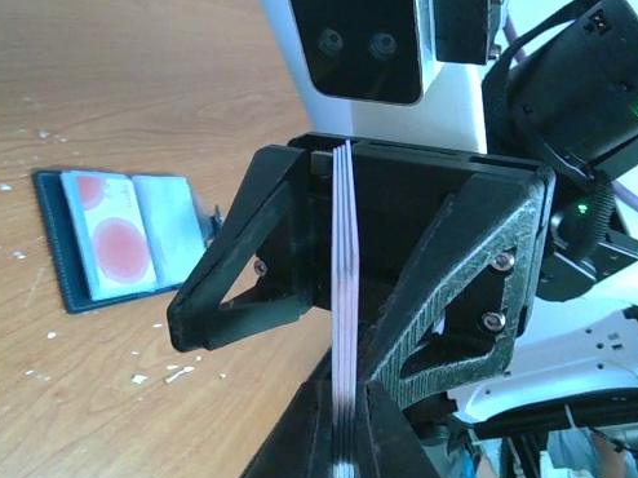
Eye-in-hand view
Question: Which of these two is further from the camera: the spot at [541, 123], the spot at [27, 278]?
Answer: The spot at [27, 278], by depth.

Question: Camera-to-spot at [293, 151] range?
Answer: About 0.176 m.

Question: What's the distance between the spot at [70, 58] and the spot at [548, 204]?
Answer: About 0.403 m apart.

